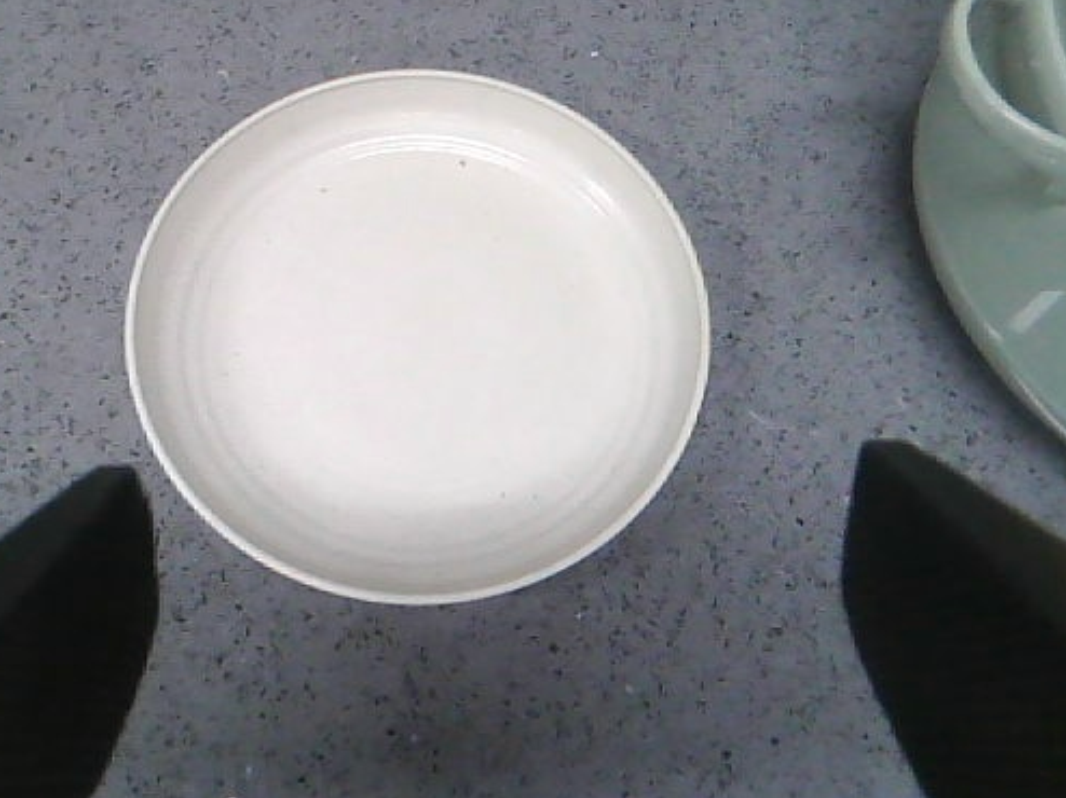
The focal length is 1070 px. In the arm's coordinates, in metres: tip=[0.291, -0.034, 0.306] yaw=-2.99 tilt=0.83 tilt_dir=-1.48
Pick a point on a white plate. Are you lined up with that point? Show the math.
White plate: at (419, 313)
Going straight down, the gripper lands at: (427, 682)
Gap right in the picture ~ -0.007 m
Gap up in the picture ~ 0.118 m
Picture right, in the arm's axes = (cos(yaw), sin(yaw)) = (cos(-2.99), sin(-2.99)) = (-0.989, -0.151)
Picture up, in the arm's axes = (-sin(yaw), cos(yaw)) = (0.151, -0.989)
Move = gap right * picture right + gap up * picture up = -0.007 * (-0.989, -0.151) + 0.118 * (0.151, -0.989) = (0.025, -0.116) m
Goal = tip + move = (0.291, -0.034) + (0.025, -0.116) = (0.316, -0.150) m
Distance to move = sqrt(0.025**2 + (-0.116)**2) = 0.119 m
Lined up (within 0.02 m)? 0.119 >= 0.02, so no
